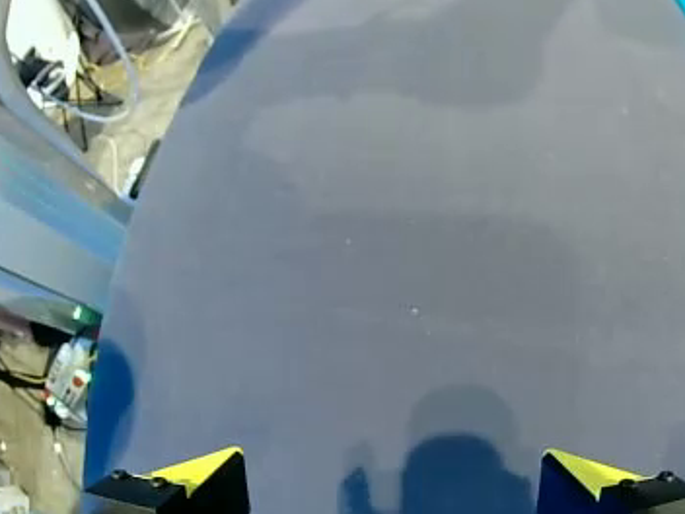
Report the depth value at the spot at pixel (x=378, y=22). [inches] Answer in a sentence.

The spot at pixel (x=378, y=22) sits about 16.7 inches away.

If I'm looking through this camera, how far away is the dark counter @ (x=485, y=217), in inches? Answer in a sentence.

Its depth is about 11.6 inches.

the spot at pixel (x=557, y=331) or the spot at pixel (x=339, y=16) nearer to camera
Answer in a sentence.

The spot at pixel (x=557, y=331) is the nearer one.

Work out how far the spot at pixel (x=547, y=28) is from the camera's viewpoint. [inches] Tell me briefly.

Maybe 14.2 inches.

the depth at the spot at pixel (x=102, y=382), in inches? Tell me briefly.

13.4 inches.

